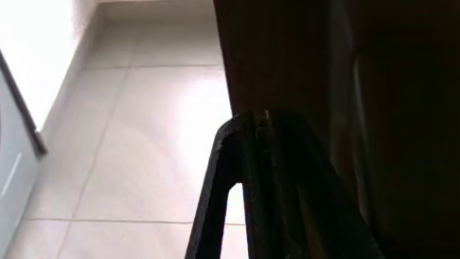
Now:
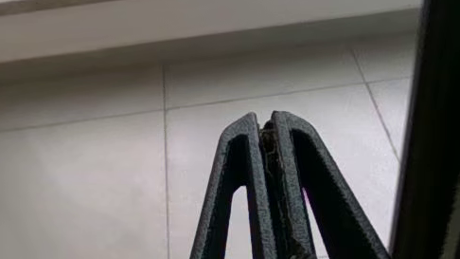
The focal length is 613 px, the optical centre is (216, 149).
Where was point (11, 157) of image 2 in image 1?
[171, 91]
